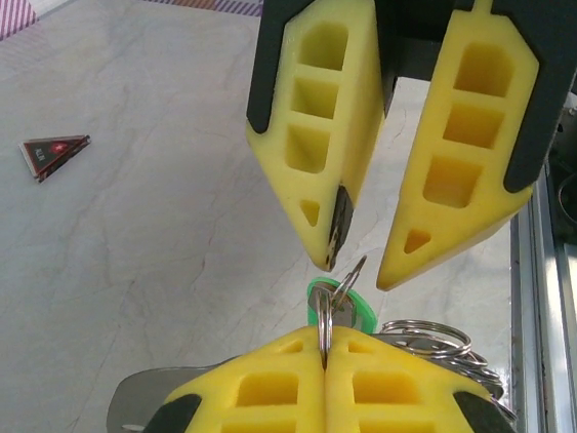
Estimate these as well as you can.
What's the forward offset of the dark red-edged triangle at column 46, row 155 from the fingertips along the tool axis? Answer: About 30.7 cm
Please say if the dark red-edged triangle at column 46, row 155 is on the left or right of the tool. Answer: Left
